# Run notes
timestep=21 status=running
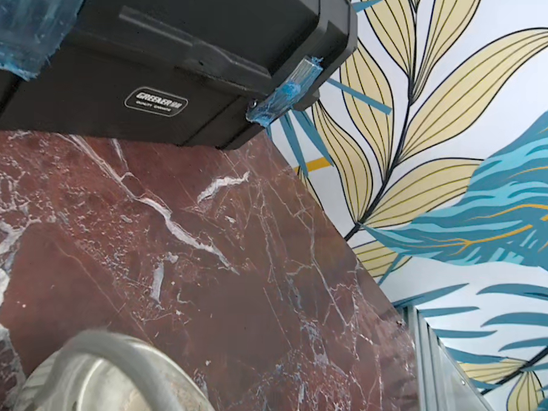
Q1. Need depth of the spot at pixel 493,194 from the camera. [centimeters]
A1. Measured from the camera, the spot at pixel 493,194 is 64.2 cm away.

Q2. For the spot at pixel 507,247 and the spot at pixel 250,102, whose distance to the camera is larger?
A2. Between the spot at pixel 250,102 and the spot at pixel 507,247, the one that lies farther from the camera is the spot at pixel 507,247.

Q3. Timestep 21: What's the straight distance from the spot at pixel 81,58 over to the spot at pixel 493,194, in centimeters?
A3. The distance separating the spot at pixel 81,58 and the spot at pixel 493,194 is roughly 59.4 cm.

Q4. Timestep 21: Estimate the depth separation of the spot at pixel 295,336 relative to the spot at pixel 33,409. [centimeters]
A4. The depth gap between the spot at pixel 33,409 and the farther spot at pixel 295,336 is 24.9 cm.

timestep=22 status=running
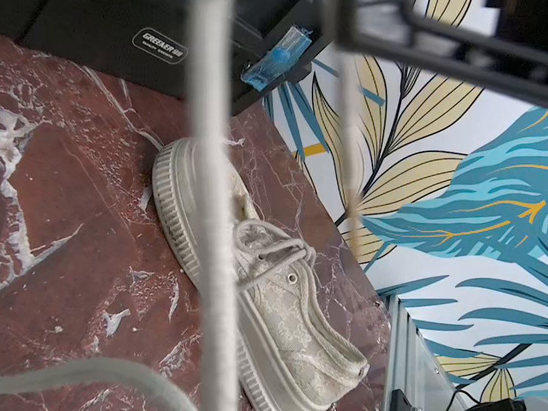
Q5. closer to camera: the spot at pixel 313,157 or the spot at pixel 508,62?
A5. Depth-wise, of the spot at pixel 313,157 and the spot at pixel 508,62, the nearer is the spot at pixel 508,62.

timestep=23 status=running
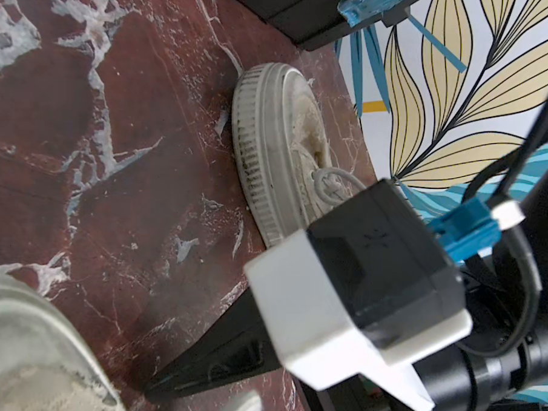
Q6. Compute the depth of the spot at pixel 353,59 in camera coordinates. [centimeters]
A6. The camera is separated from the spot at pixel 353,59 by 68.8 cm.

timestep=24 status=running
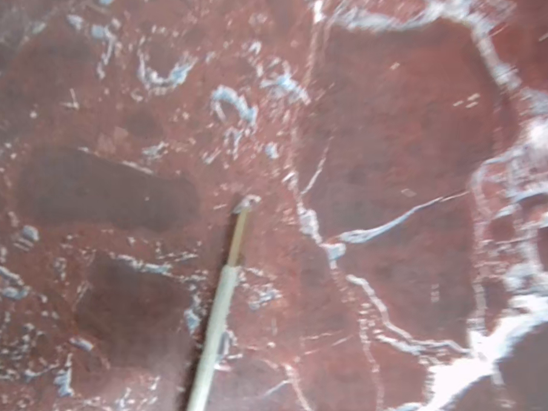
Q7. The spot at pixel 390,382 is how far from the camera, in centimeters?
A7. The spot at pixel 390,382 lies at roughly 16.0 cm from the camera.

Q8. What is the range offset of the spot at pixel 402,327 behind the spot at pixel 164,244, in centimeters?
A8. From the viewpoint, the spot at pixel 402,327 is farther than the spot at pixel 164,244 by approximately 3.8 cm.

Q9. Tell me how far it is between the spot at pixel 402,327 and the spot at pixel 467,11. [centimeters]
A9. Taking depth into account, the spot at pixel 402,327 and the spot at pixel 467,11 are 11.9 cm apart.

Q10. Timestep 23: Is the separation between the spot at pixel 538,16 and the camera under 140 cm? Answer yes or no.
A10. yes

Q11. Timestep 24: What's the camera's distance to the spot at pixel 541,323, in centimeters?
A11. The spot at pixel 541,323 sits 19.4 cm from the camera.

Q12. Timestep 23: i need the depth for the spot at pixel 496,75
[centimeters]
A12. From the lens, the spot at pixel 496,75 is about 63.0 cm away.

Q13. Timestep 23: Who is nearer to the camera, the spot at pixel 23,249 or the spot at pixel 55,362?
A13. Of the spot at pixel 23,249 and the spot at pixel 55,362, nearest the camera position is the spot at pixel 55,362.

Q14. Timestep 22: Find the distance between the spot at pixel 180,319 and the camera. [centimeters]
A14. The estimated depth of the spot at pixel 180,319 from the camera is 30.7 cm.

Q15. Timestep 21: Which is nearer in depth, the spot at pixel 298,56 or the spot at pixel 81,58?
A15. The spot at pixel 298,56 and the spot at pixel 81,58 differ in depth, and the closer of them is the spot at pixel 81,58.

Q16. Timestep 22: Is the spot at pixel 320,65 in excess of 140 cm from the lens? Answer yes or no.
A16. no

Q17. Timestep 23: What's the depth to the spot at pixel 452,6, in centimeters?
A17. Seen from the camera, the spot at pixel 452,6 lies at a depth of 62.1 cm.

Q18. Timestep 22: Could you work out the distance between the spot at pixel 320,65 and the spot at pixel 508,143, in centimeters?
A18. Between the spot at pixel 320,65 and the spot at pixel 508,143, the distance is 28.7 cm.

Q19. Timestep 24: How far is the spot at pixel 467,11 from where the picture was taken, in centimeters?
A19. The picture puts the spot at pixel 467,11 at a depth of 17.9 cm.

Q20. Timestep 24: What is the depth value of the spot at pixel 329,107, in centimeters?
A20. The spot at pixel 329,107 sits 15.1 cm from the camera.

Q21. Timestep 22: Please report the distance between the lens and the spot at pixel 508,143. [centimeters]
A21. The range from the camera to the spot at pixel 508,143 is 64.7 cm.

